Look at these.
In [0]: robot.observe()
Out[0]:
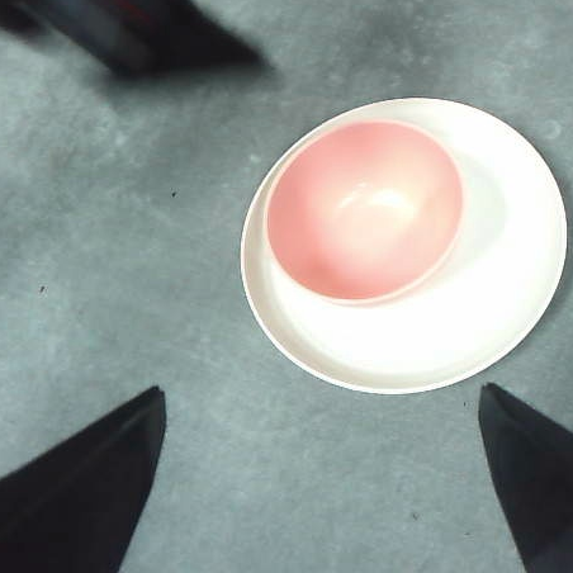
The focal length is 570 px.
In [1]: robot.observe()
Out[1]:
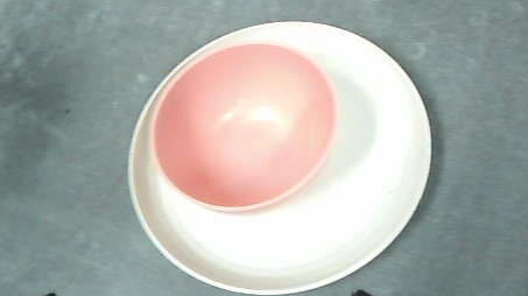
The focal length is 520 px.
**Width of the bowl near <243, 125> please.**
~4.8 inches

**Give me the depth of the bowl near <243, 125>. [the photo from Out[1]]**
~15.7 inches

